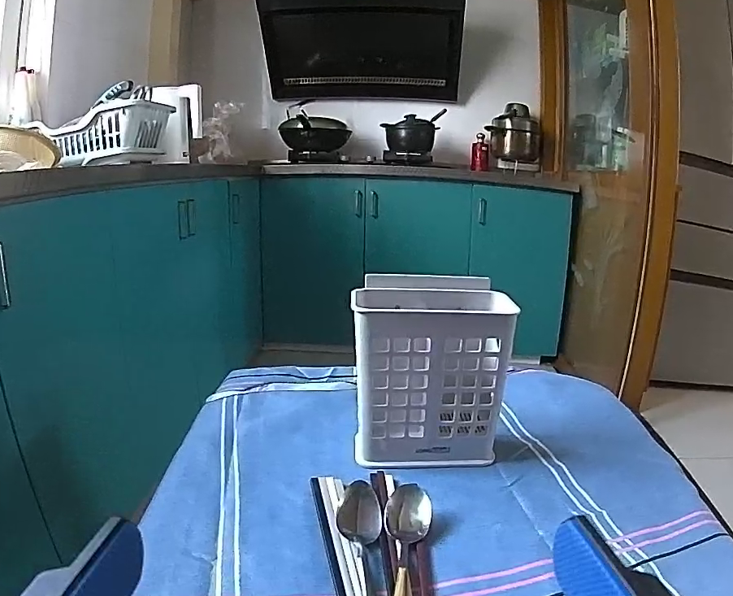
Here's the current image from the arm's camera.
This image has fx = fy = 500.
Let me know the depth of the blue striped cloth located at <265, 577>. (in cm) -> 30.1
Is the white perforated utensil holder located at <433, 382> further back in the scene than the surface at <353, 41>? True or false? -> False
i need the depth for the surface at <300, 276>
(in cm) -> 203.7
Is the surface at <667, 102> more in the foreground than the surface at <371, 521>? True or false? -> False
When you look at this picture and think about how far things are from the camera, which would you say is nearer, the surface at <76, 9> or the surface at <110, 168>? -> surface at <110, 168>
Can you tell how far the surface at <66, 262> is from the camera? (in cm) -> 75.1
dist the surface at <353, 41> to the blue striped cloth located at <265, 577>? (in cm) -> 223.5
